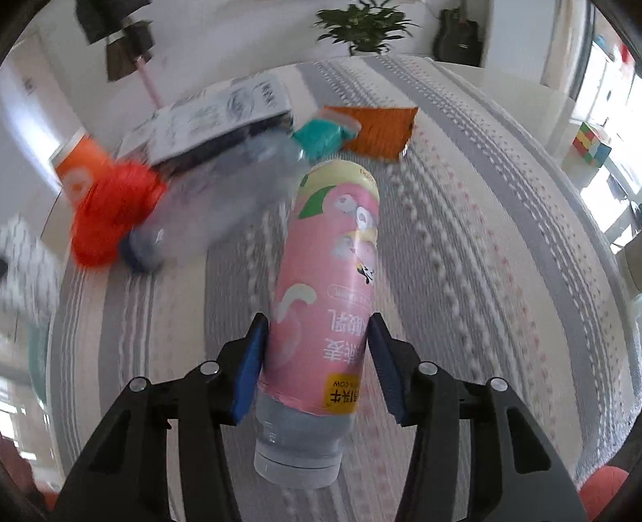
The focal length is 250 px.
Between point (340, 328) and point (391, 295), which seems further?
point (391, 295)

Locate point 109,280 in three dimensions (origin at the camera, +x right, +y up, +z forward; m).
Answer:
(-0.220, -0.021, 0.192)

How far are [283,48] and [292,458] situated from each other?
175.0 centimetres

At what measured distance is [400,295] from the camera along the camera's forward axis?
0.161 m

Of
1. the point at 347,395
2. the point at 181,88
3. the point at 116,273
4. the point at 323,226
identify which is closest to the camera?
the point at 347,395

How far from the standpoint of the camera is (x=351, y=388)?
97 mm

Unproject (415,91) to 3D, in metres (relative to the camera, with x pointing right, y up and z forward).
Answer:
(0.142, 0.254, 0.295)

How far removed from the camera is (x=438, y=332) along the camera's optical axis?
14.5cm

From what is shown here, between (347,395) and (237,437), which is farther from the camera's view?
(237,437)

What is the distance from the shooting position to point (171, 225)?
166 millimetres

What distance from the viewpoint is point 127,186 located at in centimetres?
15.6

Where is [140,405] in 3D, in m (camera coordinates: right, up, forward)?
(-0.054, -0.043, 0.051)

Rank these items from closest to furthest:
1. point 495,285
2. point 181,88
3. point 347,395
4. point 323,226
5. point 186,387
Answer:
point 186,387 → point 347,395 → point 323,226 → point 495,285 → point 181,88

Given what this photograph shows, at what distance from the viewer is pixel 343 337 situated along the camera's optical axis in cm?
10.0

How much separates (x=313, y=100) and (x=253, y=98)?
14.4 centimetres

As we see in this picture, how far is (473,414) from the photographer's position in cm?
5.9

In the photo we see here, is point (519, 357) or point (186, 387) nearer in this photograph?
point (186, 387)

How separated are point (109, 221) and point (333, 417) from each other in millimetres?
222

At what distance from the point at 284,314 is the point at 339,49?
69.29 inches

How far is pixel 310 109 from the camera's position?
284 mm

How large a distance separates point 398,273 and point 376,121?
0.173m

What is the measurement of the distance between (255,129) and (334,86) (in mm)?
215

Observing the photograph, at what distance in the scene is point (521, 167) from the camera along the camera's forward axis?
0.208 meters
